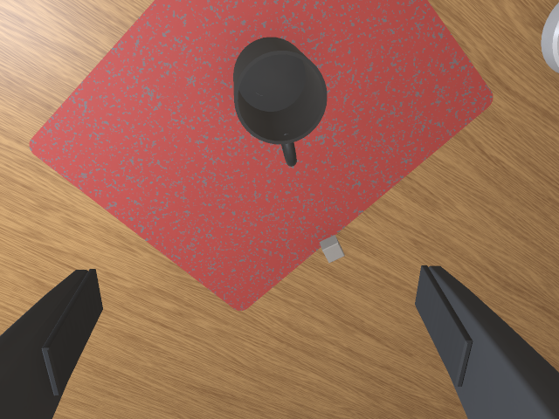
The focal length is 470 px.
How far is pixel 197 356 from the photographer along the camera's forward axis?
63.3 centimetres

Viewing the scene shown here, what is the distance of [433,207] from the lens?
1.863 feet

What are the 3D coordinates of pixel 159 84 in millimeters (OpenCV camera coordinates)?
(-121, -127, 473)

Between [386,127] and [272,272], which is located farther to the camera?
[272,272]

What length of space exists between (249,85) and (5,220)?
311 mm

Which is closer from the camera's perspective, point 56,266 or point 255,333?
point 56,266

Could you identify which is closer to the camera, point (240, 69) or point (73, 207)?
point (240, 69)

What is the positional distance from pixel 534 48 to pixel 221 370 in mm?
549

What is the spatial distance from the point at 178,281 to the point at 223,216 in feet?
0.351

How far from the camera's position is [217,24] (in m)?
0.454

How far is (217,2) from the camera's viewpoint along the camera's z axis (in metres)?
0.446

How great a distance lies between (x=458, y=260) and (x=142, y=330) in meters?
0.419

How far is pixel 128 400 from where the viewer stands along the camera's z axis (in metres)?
0.655

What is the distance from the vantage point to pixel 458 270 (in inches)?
24.09

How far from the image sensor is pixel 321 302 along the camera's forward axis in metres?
0.614

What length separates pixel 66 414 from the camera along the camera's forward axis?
65.6 centimetres

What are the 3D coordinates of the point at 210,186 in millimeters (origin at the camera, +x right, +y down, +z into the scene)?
(-77, -26, 526)
